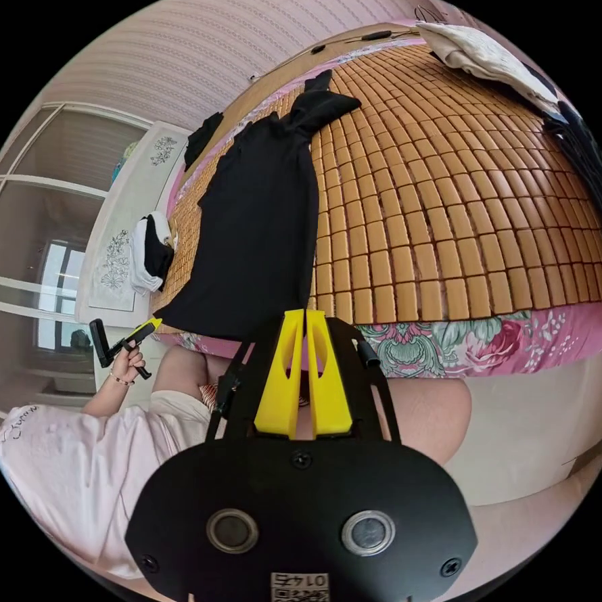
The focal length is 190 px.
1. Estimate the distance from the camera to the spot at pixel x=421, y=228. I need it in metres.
approximately 0.178 metres
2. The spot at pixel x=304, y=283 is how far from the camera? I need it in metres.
approximately 0.249 metres
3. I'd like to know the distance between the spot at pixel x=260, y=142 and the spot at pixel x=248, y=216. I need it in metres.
approximately 0.277 metres
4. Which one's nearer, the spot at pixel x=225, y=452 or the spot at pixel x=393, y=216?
the spot at pixel x=225, y=452
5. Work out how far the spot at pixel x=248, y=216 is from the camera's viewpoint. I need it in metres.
approximately 0.381 metres
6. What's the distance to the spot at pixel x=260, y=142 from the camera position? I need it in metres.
approximately 0.430 metres
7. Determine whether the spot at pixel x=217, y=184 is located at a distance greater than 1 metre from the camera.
no
